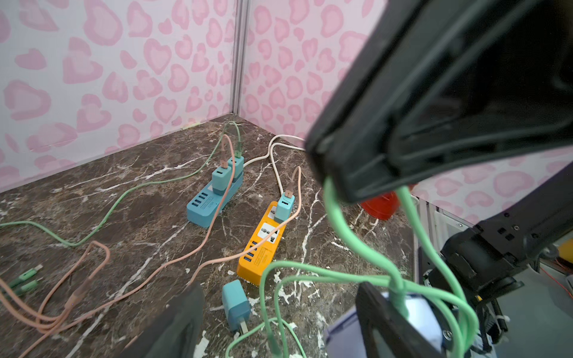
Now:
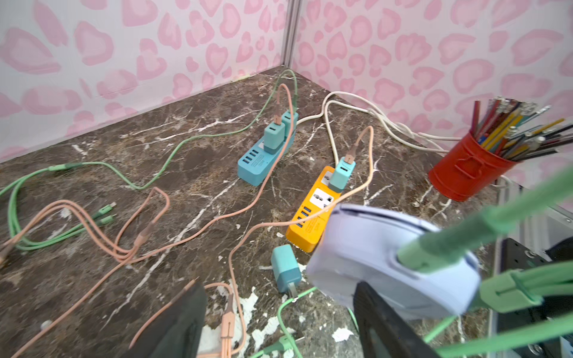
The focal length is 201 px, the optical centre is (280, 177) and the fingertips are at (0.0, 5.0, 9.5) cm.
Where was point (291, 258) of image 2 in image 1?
[240, 293]
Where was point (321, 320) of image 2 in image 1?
[273, 350]
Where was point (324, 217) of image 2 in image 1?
[271, 249]
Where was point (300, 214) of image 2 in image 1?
[248, 248]
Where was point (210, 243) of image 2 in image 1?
[157, 293]
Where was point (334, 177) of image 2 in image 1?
[277, 211]
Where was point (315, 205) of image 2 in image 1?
[262, 238]
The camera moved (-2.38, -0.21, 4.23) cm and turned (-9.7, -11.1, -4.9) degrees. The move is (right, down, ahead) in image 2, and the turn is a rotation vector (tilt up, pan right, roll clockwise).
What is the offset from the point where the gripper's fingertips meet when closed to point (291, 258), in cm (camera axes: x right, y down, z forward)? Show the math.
Match in image 1: (240, 293)
Lens distortion: small
Without the rotation = (240, 293) rotated by (9.7, 11.1, 4.9) degrees = (274, 248)
Disparity in x = 274 - 291 = -17 px
Pixels from centre = 274 - 280 = -6 px
Depth = (focal length * move right - pixels from centre * move ahead) / disparity = (201 * (-2.38) - (-6) * 4.23) / (-17) = (-478.38 - (-25.38)) / (-17) = -453 / (-17) = 26.6 cm
Right of the camera ~ 1.4 cm
Down from the camera ~ 10.1 cm
Offset = (right, down, depth) - fingertips = (1.4, 10.1, 26.6) - (0.0, 5.0, 9.5) = (1.4, 5.1, 17.1) cm
If I closed now, would that point be between the fingertips? no
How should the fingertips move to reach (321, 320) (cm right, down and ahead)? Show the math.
Match in image 1: (273, 350)
Lens distortion: small
Without the rotation = (273, 350) rotated by (9.7, 11.1, 4.9) degrees = (299, 299)
Disparity in x = 299 - 321 = -22 px
Pixels from centre = 299 - 280 = 19 px
Depth = (focal length * move right - pixels from centre * move ahead) / disparity = (201 * (-2.38) - 19 * 4.23) / (-22) = (-478.38 - 80.37) / (-22) = -558.75 / (-22) = 25.4 cm
Right of the camera ~ 5.3 cm
Down from the camera ~ 16.9 cm
Offset = (right, down, depth) - fingertips = (5.3, 16.9, 25.4) - (0.0, 5.0, 9.5) = (5.3, 11.9, 15.9) cm
If I closed now, would that point be between the fingertips? no
